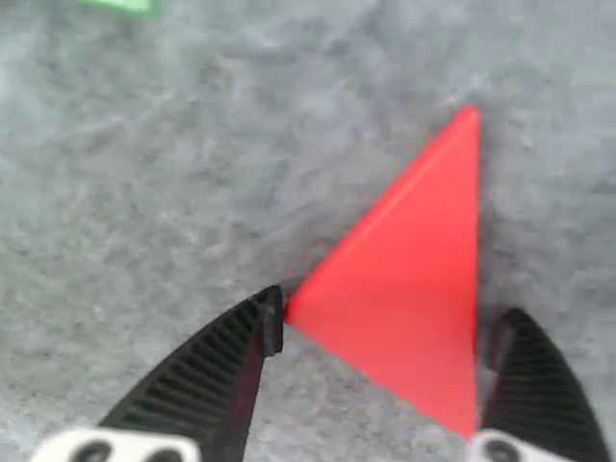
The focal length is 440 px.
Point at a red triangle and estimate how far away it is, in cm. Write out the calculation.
Location: (388, 303)
Opposite edges: (315, 269), (474, 271)
Size in the image = √((474 - 315)² + (271 - 269)²) = 159 px
Physical size ≈ 4.3 cm
Depth = focal length · physical size / size in the image = 440 · 4.3 / 159 = 11.9 cm
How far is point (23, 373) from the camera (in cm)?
16.3
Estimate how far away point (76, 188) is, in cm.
12.5
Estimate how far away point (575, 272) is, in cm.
11.5
